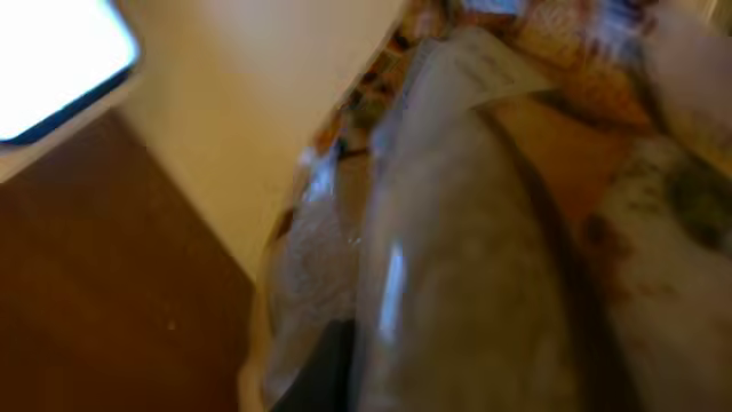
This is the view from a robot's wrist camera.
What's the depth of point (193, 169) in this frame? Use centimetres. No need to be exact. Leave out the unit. 34
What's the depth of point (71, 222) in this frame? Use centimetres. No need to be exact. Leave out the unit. 26
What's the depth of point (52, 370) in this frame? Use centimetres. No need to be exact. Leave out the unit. 25
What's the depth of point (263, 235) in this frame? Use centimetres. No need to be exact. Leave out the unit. 39
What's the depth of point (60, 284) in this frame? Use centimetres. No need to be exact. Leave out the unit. 25
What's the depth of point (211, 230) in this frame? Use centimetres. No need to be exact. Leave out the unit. 39
